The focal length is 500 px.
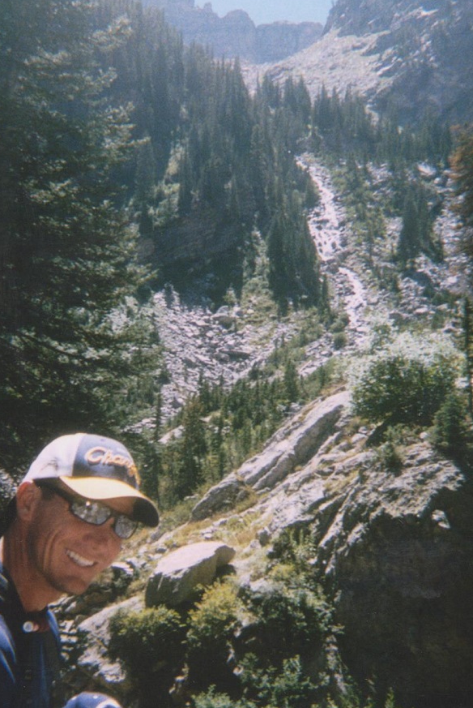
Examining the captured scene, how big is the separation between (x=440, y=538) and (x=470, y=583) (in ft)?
2.17

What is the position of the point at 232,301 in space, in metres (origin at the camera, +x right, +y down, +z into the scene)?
(-0.71, -8.29, 77.86)

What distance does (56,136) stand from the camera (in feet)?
31.2

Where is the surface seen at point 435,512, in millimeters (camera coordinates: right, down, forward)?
(2844, 2266, 7231)

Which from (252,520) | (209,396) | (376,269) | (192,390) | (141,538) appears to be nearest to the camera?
(252,520)

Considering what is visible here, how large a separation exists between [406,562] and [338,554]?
1.17 meters

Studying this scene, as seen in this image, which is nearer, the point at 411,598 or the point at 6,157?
the point at 411,598

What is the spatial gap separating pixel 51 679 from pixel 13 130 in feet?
30.1

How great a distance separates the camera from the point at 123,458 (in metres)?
2.22

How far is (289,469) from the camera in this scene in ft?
46.0

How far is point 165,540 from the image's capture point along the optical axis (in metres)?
14.2

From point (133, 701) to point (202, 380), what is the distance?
47256mm

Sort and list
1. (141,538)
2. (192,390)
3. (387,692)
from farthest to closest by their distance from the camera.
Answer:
(192,390), (141,538), (387,692)

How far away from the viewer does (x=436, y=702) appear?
6.87 meters

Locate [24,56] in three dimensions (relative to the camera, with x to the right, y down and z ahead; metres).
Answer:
(-4.08, -5.73, 9.43)

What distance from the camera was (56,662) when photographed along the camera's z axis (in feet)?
6.58

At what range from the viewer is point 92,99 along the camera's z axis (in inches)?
421

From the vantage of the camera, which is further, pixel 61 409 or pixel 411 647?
pixel 61 409

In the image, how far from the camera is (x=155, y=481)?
27.0 m

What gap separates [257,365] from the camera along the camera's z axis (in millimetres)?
62212

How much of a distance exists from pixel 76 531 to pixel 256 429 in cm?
3164

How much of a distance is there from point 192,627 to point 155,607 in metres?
1.14

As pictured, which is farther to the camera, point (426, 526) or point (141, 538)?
point (141, 538)
